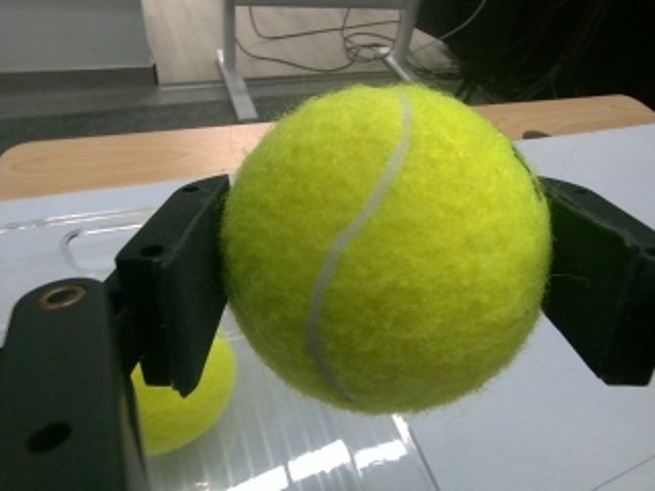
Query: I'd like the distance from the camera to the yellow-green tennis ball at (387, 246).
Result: The yellow-green tennis ball at (387, 246) appears at a camera distance of 7.4 centimeters.
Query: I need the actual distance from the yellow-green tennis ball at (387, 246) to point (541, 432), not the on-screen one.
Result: Straight-line distance, the yellow-green tennis ball at (387, 246) to point (541, 432): 23.9 centimeters.
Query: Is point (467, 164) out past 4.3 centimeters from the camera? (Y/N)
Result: Y.
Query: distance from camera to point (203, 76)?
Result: The depth of point (203, 76) is 179.2 centimeters.
